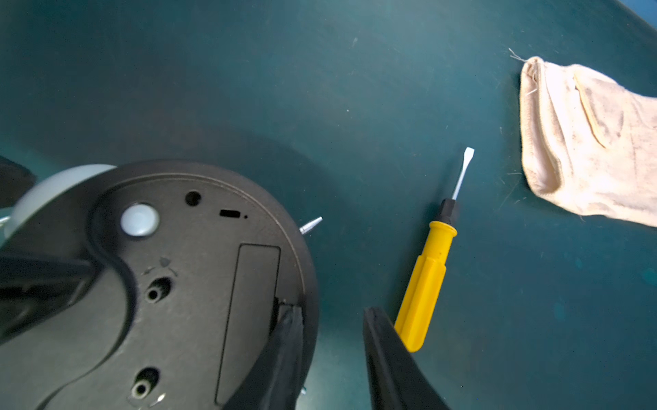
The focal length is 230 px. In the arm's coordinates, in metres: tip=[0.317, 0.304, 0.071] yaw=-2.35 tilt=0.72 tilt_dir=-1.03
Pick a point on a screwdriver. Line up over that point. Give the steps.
Screwdriver: at (426, 277)
Where the gripper would land: (325, 319)
Error right in the image ≈ 0.078 m
Error up in the image ≈ 0.012 m
Image right, in the arm's axes = (cos(yaw), sin(yaw)) = (cos(-2.35), sin(-2.35)) = (-0.703, -0.711)
Image up, in the arm's axes = (-sin(yaw), cos(yaw)) = (0.711, -0.703)
Move = error right · image right + error up · image up = 0.078 · (-0.703, -0.711) + 0.012 · (0.711, -0.703) = (-0.046, -0.064) m
Target = tip + move = (0.317, 0.304) + (-0.046, -0.064) = (0.271, 0.240) m
Length of the move = √((-0.046)² + (-0.064)²) = 0.079 m
Lined up before moving (within 0.02 m)? 0.079 ≥ 0.02, so no
